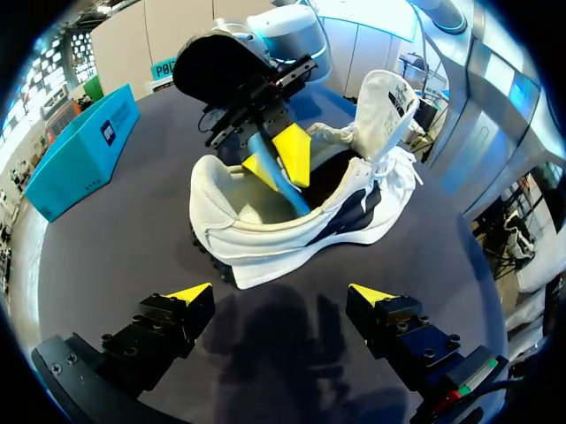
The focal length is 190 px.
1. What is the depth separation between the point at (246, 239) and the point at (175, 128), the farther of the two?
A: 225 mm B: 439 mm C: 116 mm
A
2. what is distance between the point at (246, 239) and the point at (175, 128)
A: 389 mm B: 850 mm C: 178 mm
A
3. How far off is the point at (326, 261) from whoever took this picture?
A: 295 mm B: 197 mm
B
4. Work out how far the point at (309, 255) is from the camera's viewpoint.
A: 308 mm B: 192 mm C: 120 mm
B
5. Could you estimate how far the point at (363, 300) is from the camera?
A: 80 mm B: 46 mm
A
